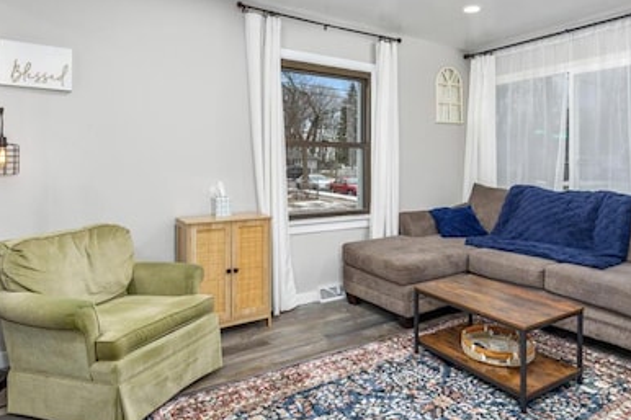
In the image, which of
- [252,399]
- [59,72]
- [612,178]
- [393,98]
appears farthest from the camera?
[393,98]

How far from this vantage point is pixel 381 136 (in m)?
4.14

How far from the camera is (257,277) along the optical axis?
343cm

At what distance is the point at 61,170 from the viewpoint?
3.00 metres

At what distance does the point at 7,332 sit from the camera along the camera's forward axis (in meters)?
2.35

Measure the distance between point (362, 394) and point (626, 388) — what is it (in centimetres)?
142

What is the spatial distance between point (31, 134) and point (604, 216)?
13.0ft

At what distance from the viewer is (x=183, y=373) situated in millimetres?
2499

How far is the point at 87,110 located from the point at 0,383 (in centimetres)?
163

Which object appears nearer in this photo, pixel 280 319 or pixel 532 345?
pixel 532 345

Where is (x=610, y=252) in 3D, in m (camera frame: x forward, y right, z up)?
(3.07, 2.14, -0.30)

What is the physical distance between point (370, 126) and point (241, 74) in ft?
4.35

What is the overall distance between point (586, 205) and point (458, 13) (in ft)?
6.24

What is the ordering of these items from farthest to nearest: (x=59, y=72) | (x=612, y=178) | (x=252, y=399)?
1. (x=612, y=178)
2. (x=59, y=72)
3. (x=252, y=399)

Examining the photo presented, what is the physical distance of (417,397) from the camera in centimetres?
234

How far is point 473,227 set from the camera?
166 inches

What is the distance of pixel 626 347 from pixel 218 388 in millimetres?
2385

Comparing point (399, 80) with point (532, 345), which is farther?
point (399, 80)

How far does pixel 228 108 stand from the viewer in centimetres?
353

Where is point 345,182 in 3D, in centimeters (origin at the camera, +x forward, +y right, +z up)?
(429, 31, 28)

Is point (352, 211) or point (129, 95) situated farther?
point (352, 211)

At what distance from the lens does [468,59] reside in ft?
15.6

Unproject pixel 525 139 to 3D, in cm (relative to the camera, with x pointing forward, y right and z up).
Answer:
(419, 207, 69)
